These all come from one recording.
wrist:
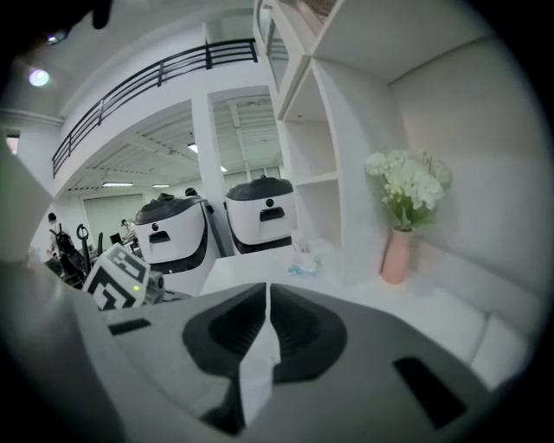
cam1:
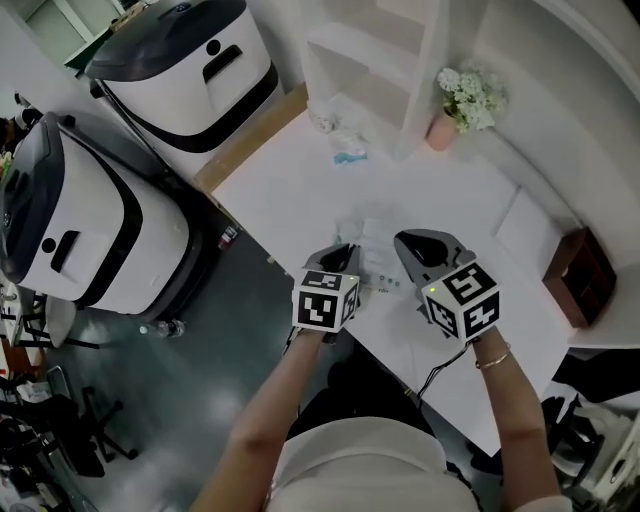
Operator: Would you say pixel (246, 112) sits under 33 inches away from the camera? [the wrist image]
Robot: no
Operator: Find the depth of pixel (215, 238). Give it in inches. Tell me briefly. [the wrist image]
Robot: 48 inches from the camera.
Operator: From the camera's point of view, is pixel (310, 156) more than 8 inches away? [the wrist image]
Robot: yes
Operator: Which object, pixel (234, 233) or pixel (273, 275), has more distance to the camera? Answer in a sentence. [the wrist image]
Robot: The more distant is pixel (234, 233).
